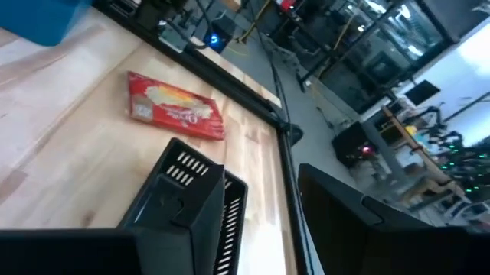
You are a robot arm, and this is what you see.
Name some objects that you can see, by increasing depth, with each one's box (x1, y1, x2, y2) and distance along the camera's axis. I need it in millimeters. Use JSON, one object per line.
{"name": "black plastic basket", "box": [119, 138, 248, 275], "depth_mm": 298}
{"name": "red snack package", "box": [128, 72, 224, 140], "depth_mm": 365}
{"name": "black monitor", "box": [405, 80, 440, 105], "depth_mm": 3528}

